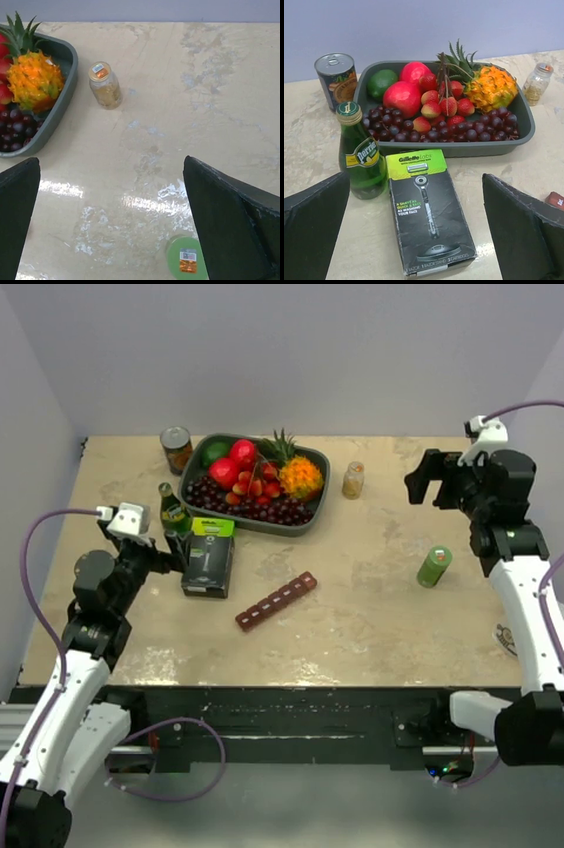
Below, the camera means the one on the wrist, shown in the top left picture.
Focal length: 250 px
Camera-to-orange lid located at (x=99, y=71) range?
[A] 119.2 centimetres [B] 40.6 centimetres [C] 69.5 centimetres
[B] 40.6 centimetres
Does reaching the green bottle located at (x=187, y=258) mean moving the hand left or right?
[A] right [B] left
[A] right
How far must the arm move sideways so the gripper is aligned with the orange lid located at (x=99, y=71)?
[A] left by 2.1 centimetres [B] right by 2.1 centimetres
[A] left by 2.1 centimetres
